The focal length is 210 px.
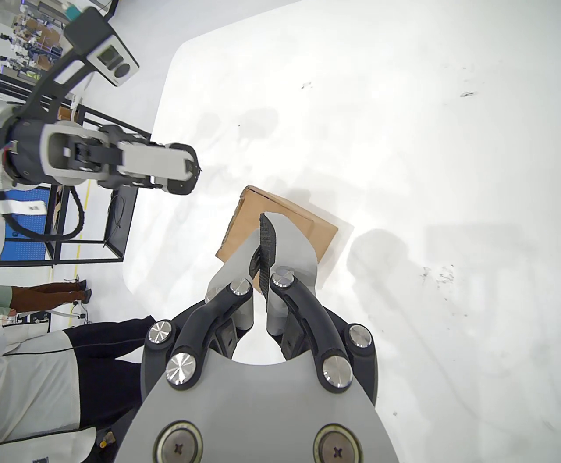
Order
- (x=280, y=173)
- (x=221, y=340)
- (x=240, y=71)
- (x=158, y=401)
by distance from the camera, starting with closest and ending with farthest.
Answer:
(x=158, y=401)
(x=221, y=340)
(x=280, y=173)
(x=240, y=71)

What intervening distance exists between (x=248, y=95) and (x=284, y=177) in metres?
0.16

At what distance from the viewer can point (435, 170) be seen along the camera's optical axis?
18.4cm

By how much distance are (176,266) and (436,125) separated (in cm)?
43.6

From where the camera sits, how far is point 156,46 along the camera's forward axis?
2.06 meters

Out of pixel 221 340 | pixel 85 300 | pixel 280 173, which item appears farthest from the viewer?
pixel 85 300

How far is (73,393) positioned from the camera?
59.6 cm

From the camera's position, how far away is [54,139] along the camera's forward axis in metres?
0.14

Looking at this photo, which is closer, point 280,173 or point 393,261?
point 393,261

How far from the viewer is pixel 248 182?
31.5 cm

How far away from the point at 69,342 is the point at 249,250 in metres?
0.95

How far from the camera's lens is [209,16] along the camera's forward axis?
161.9 cm

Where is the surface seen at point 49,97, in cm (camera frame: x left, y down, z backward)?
(18.2, -11.0, -16.2)

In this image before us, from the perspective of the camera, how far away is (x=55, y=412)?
543mm

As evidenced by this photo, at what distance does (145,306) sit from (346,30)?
59.8 centimetres

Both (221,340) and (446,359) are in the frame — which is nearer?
(221,340)

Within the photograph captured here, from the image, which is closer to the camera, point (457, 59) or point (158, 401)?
point (158, 401)

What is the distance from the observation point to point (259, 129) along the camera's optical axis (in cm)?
30.9

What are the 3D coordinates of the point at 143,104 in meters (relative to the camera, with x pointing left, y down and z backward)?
(1.225, -1.226, -2.028)

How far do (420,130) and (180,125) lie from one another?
427 mm

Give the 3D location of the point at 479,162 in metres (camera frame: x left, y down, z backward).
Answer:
(-0.187, -0.057, -0.164)

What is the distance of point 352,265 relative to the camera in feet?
0.73

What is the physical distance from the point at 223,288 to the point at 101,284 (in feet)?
9.47
